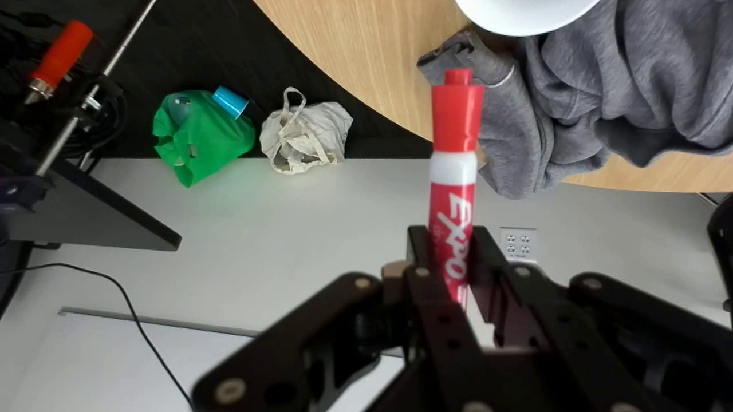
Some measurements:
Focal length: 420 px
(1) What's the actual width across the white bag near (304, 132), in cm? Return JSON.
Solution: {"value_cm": 32.2}
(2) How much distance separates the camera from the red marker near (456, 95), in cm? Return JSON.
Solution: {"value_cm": 13.8}
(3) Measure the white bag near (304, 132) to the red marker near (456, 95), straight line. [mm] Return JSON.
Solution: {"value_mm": 1455}
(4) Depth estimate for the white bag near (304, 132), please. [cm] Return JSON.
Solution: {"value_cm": 154.7}
